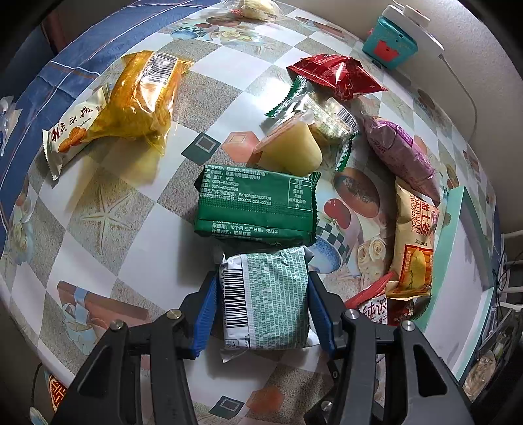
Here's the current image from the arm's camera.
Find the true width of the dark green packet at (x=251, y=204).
About 4.1 cm, judging by the image.
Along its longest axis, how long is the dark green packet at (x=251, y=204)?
It comes to about 7.0 cm.
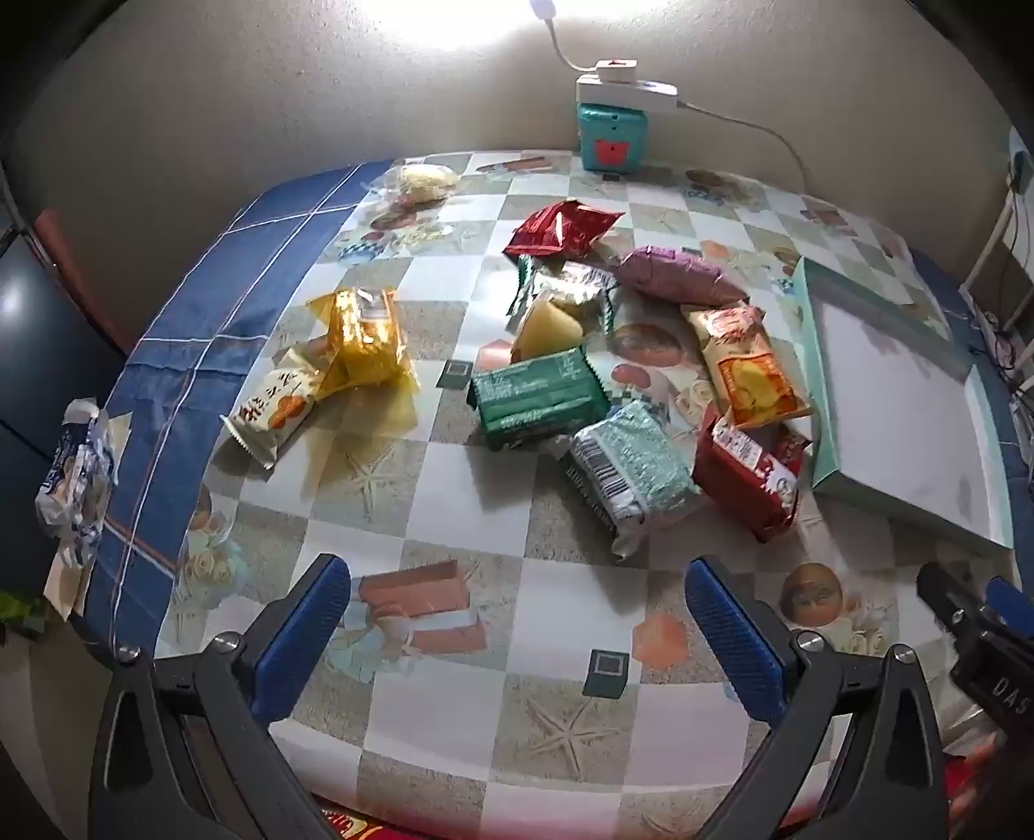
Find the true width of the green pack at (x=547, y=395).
About 4.5 cm, judging by the image.
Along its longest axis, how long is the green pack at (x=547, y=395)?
It comes to about 7.0 cm.
